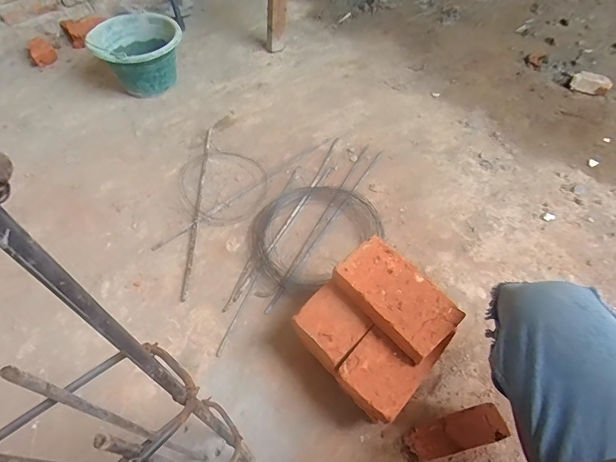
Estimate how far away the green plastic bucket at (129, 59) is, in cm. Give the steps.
Endpoints: (84, 39), (181, 39)
Physical span ≈ 30.6 cm
Span in the image = 181 - 84 = 97 px
Focal length ≈ 370 px
Depth = focal length · physical span / span in the image = 370 · 30.6 / 97 = 116.7 cm
